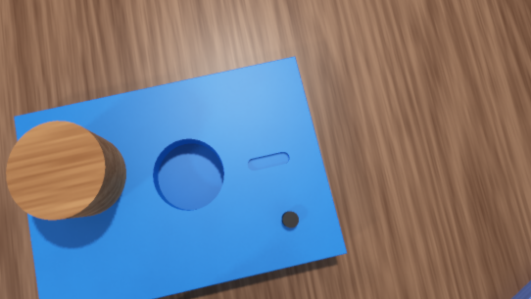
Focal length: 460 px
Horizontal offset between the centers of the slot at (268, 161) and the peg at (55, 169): 4.9 inches
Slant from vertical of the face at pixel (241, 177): 90°
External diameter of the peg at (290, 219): 0.4 inches
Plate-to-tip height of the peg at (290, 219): 0.3 inches
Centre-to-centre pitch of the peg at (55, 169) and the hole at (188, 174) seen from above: 2.7 inches
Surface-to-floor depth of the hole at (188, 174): 1.0 inches
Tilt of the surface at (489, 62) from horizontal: 0°
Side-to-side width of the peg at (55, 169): 2.2 inches
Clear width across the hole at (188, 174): 1.9 inches
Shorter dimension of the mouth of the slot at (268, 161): 0.3 inches
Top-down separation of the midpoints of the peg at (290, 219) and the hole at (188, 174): 2.9 inches
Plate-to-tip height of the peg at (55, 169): 2.3 inches
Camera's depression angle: 82°
